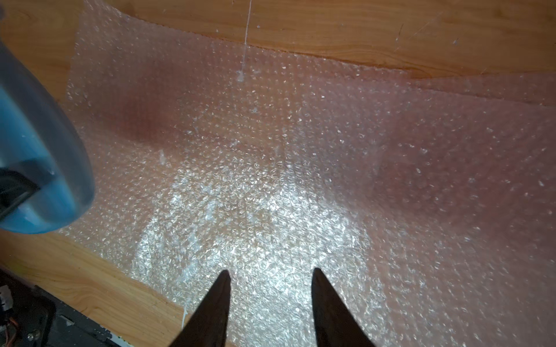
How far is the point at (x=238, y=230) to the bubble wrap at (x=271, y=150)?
3.7 inches

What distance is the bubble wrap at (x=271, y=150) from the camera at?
8.8 inches

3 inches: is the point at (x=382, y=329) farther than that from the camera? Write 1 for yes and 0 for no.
1

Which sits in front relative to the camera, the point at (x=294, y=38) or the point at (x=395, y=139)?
the point at (x=395, y=139)

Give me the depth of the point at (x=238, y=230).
8.9 inches

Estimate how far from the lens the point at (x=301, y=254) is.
8.2 inches

